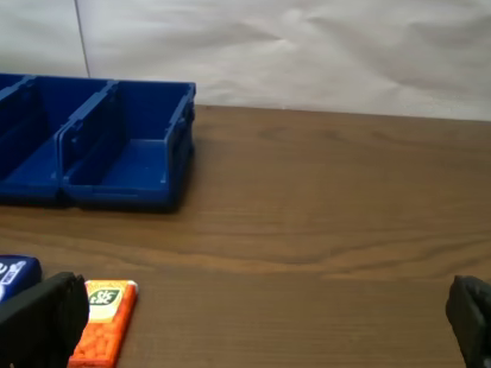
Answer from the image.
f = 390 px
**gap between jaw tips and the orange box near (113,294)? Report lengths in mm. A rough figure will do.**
215 mm

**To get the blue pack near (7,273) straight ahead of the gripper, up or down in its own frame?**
down

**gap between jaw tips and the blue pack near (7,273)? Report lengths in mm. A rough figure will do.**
260 mm

